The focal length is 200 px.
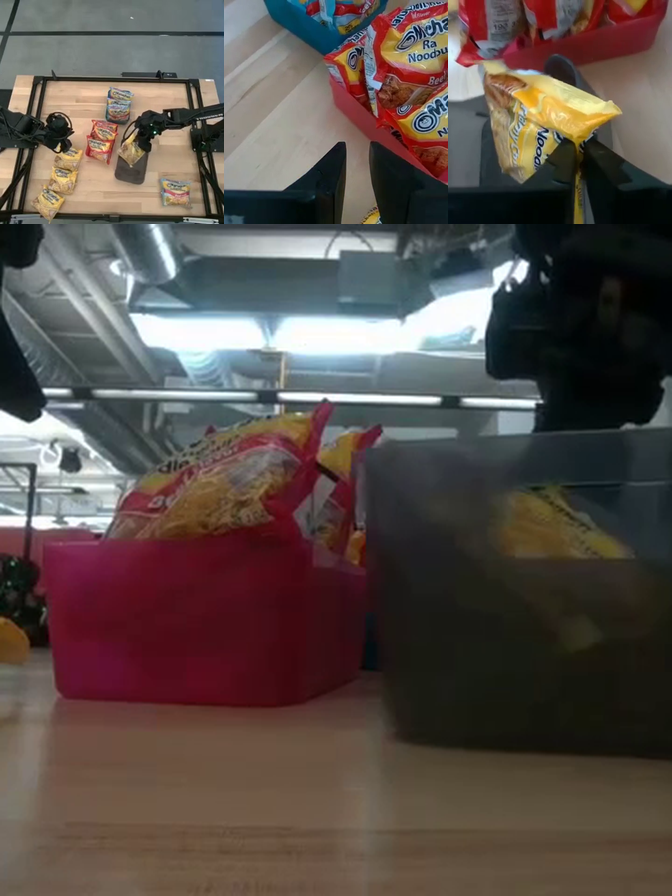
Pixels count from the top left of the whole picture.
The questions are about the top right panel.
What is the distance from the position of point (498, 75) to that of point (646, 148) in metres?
0.149

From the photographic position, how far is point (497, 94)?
0.127 metres

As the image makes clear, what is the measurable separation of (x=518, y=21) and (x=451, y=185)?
238mm

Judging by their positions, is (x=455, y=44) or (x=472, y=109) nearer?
(x=472, y=109)

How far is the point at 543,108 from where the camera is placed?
0.336 ft

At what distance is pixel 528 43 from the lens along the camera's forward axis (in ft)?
0.620

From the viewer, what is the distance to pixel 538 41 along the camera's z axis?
175 mm

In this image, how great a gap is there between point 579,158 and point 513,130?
0.147 feet

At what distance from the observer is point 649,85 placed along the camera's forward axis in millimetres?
201

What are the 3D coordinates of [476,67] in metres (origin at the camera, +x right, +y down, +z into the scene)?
(-0.126, -0.068, 0.306)

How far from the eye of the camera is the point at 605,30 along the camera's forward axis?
0.163 m

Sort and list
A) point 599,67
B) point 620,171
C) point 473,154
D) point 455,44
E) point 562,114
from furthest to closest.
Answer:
point 455,44, point 473,154, point 599,67, point 562,114, point 620,171

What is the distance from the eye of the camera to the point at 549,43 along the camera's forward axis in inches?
6.92

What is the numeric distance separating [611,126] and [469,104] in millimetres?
208

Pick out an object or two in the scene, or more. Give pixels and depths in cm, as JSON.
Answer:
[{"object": "yellow noodle packet", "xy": [544, 121], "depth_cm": 9.9}]

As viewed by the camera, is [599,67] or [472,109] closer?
[599,67]

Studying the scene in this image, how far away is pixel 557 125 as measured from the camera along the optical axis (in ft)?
0.308

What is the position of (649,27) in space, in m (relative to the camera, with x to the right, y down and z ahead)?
(0.073, -0.069, 0.163)
